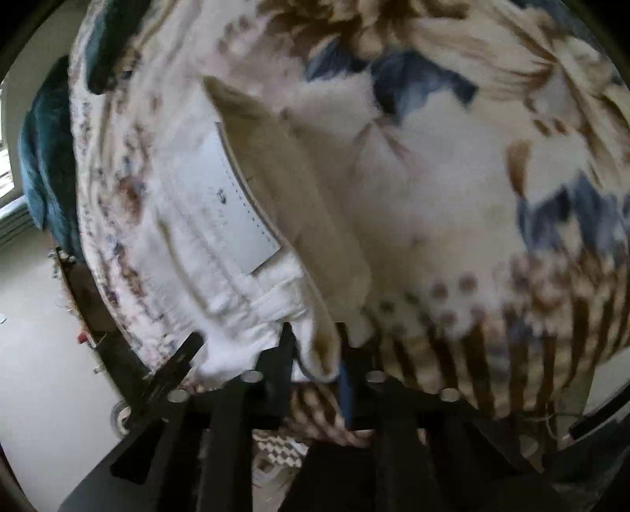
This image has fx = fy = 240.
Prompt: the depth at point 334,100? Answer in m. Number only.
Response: 0.141

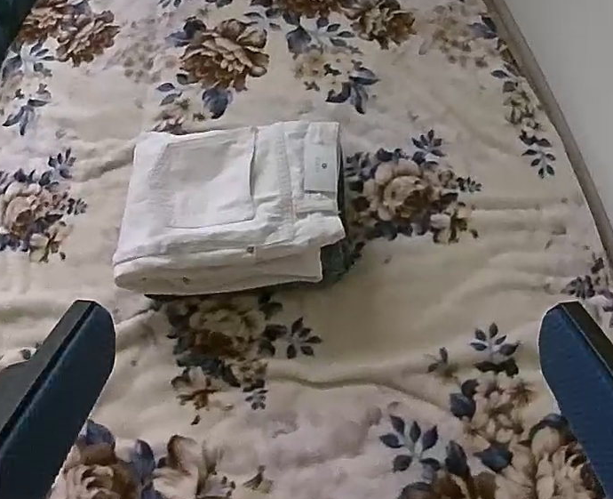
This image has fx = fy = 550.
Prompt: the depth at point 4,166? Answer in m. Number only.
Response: 0.801

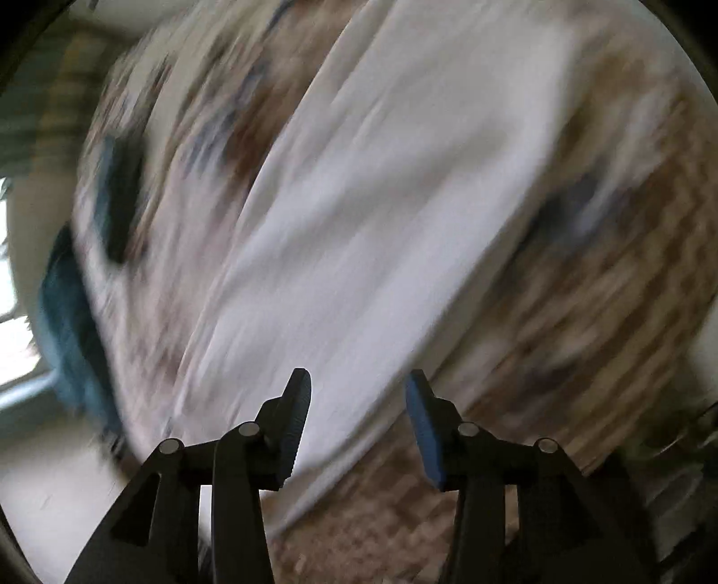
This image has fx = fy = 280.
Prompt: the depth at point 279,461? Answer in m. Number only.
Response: 0.067

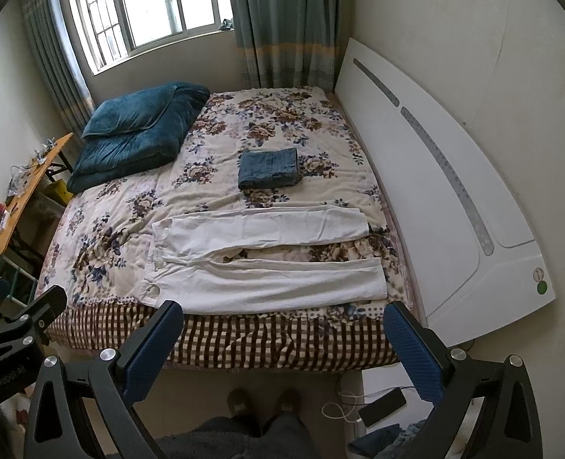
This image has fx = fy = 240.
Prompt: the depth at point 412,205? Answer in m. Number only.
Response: 0.801

